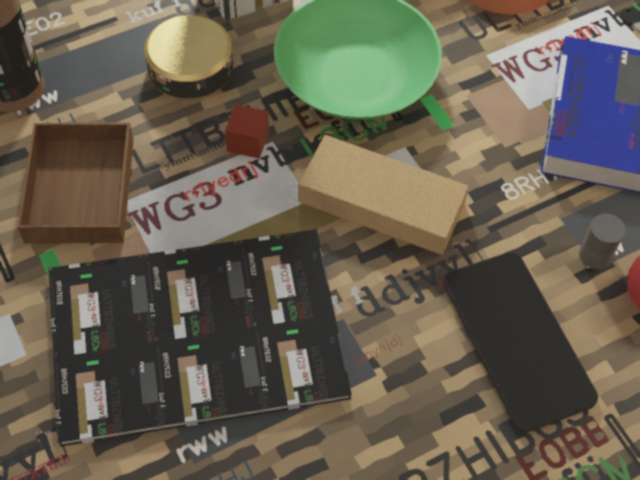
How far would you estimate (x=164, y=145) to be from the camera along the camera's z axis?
39.37 inches

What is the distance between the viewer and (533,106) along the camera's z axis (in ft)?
3.39

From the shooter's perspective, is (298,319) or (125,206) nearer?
(298,319)

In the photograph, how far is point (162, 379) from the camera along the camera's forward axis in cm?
86.3

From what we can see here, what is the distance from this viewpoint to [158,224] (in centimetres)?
95.3

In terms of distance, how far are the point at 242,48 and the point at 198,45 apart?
6.0 centimetres

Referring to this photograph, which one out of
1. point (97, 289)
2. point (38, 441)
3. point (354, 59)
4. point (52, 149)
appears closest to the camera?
point (38, 441)

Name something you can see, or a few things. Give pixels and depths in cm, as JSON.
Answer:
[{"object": "box", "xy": [383, 194], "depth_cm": 93.9}, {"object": "can", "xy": [189, 57], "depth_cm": 101.2}]

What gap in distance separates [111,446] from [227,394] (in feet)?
0.33

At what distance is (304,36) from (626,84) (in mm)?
319

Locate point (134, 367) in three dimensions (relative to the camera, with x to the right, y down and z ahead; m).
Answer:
(-0.154, 0.106, 0.868)

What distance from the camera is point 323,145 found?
0.97 metres

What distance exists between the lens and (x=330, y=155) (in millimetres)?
961

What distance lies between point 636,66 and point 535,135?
0.12m

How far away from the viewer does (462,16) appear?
3.588 ft

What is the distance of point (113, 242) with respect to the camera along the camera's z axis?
3.089ft

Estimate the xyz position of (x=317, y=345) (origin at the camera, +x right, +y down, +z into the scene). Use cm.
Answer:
(-0.2, 8.9, 88.1)

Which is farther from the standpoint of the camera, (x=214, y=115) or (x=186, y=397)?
(x=214, y=115)
